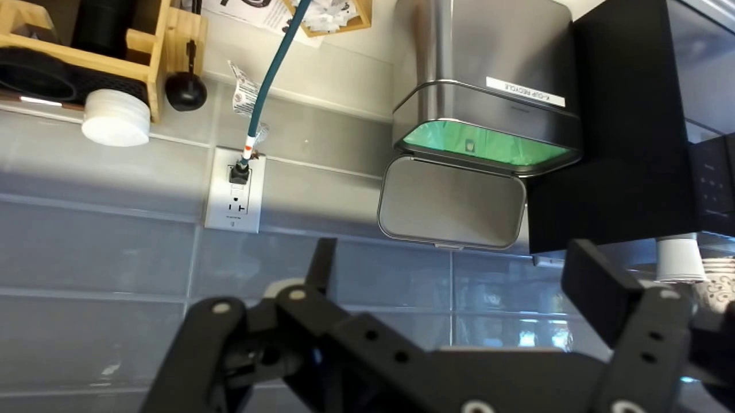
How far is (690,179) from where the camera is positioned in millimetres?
441

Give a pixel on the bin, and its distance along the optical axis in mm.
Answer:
[517, 45], 526 mm

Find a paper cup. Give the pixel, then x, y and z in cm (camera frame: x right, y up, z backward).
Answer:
[679,260], at (34.2, -5.7, -46.8)

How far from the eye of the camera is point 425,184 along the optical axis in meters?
0.582

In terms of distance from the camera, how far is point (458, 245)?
613 mm

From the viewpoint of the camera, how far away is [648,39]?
19.33 inches

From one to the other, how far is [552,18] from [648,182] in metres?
0.251

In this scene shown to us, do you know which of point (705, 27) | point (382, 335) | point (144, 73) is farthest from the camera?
point (705, 27)

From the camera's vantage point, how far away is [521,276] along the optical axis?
0.791 m

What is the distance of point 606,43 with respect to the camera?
53.7 centimetres

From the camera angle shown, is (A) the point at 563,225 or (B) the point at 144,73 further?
(A) the point at 563,225

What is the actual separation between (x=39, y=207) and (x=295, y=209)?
0.305 m

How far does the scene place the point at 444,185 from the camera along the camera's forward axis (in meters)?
0.592

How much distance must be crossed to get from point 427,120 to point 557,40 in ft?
0.762

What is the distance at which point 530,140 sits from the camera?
513 millimetres

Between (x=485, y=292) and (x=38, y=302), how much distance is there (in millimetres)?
642

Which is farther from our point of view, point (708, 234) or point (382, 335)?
point (708, 234)

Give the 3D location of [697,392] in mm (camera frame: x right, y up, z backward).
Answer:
(727, -410, -939)

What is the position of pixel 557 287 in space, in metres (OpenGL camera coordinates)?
(0.365, -0.154, -0.827)
